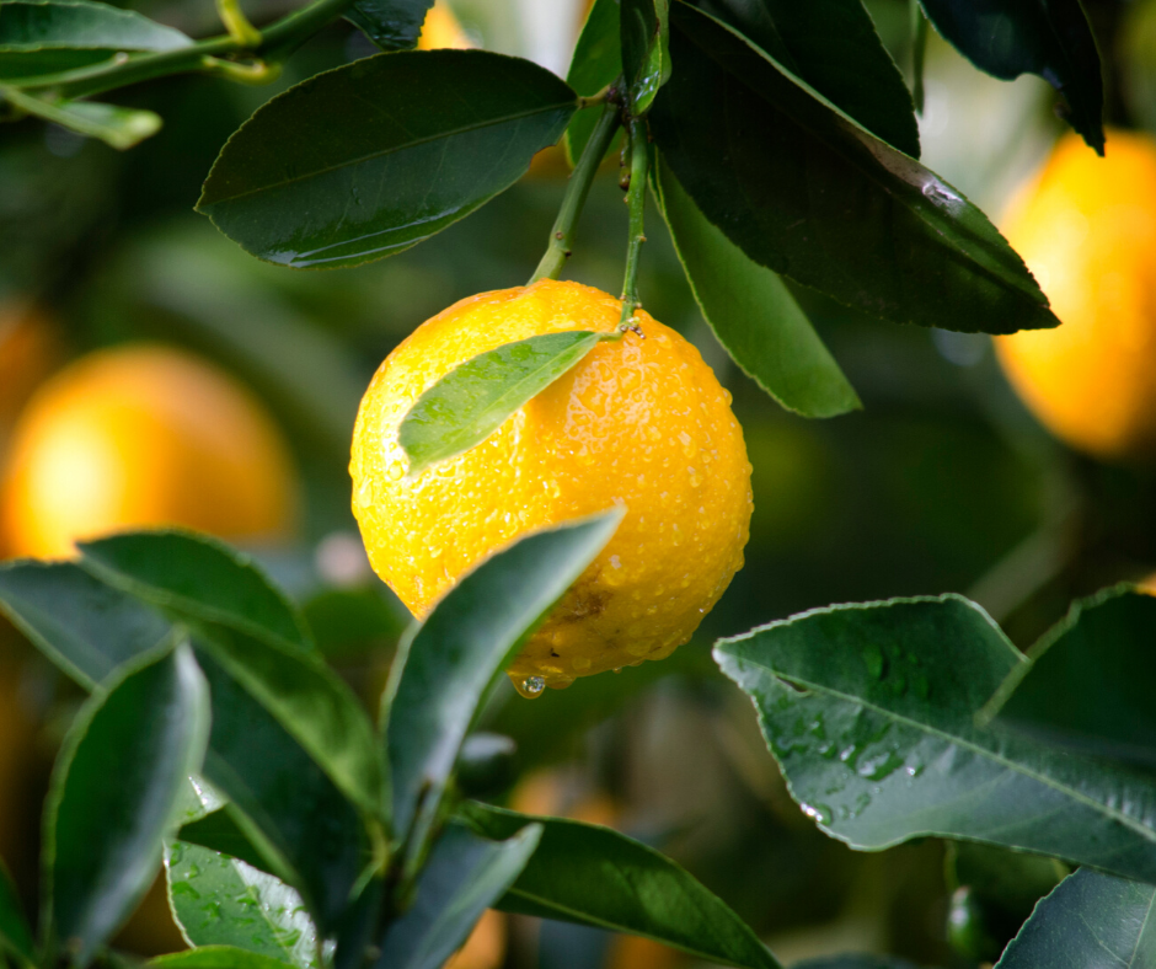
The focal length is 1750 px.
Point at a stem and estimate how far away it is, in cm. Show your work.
Pixel: (636, 217)
Endpoints: (629, 327), (641, 118)
Size in pixels = sqrt((641 - 629)^2 + (327 - 118)^2) = 209 px
True size ≈ 3.5 cm
Distance from the camera = focal length * true size / size in pixels = 1750 * 3.5 / 209 = 29.3 cm
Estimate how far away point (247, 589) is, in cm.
26.5
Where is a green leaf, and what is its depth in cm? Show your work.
Pixel: (381, 154)
Endpoints: (204, 213), (566, 87)
Size in pixels = sqrt((566 - 204)^2 + (213 - 87)^2) = 383 px
True size ≈ 6.4 cm
Distance from the camera = focal length * true size / size in pixels = 1750 * 6.4 / 383 = 29.2 cm
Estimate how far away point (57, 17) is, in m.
0.314
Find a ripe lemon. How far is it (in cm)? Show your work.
Pixel: (563, 476)
Endpoints: (368, 391), (740, 557)
Size in pixels = sqrt((740 - 368)^2 + (557 - 391)^2) = 407 px
True size ≈ 6.7 cm
Distance from the camera = focal length * true size / size in pixels = 1750 * 6.7 / 407 = 28.8 cm
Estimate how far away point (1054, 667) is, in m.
0.241
